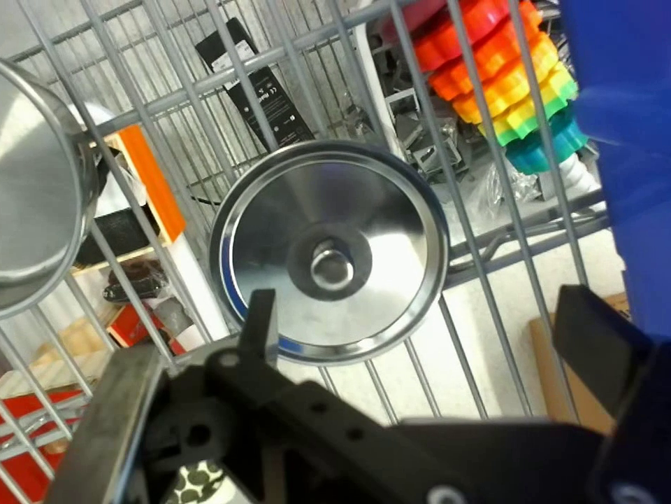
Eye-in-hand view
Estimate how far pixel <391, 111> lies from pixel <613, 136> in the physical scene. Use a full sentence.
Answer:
The distance from pixel <613, 136> to pixel <391, 111> is 47.9 centimeters.
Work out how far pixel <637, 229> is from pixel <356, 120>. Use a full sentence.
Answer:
The estimated distance from pixel <356, 120> to pixel <637, 229> is 50.1 centimeters.
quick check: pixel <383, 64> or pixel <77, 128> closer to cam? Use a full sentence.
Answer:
Depth-wise, of pixel <383, 64> and pixel <77, 128>, the nearer is pixel <77, 128>.
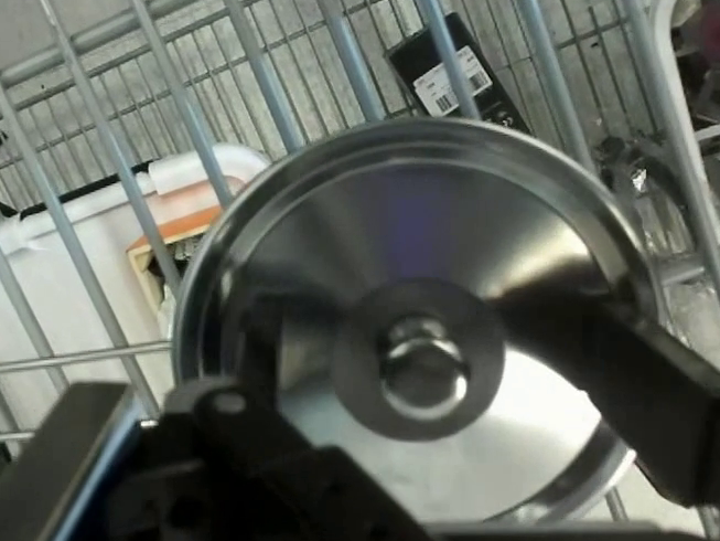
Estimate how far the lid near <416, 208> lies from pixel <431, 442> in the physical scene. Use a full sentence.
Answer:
The distance from pixel <431, 442> to the lid near <416, 208> is 5.3 centimeters.
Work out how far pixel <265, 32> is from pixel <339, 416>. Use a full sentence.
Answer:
The estimated distance from pixel <339, 416> to pixel <265, 32> is 64.2 centimeters.
